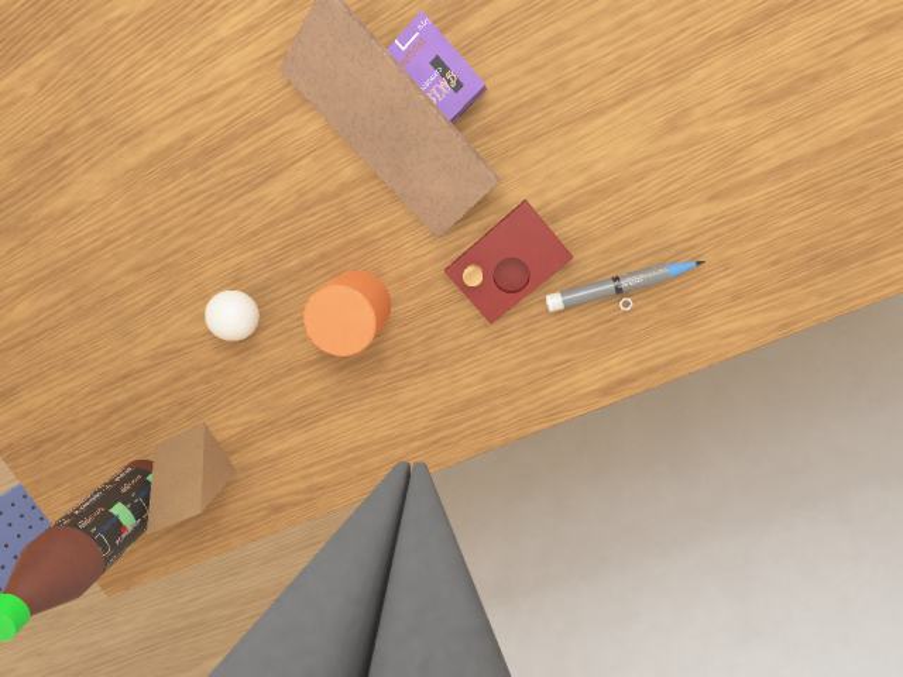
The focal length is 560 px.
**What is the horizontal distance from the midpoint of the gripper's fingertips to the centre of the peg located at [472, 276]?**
Roughly 0.012 m

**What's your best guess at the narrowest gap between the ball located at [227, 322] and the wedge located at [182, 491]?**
Roughly 0.104 m

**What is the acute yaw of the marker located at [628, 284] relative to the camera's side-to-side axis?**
Roughly 17 deg

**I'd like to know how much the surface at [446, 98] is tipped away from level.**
Roughly 0 deg

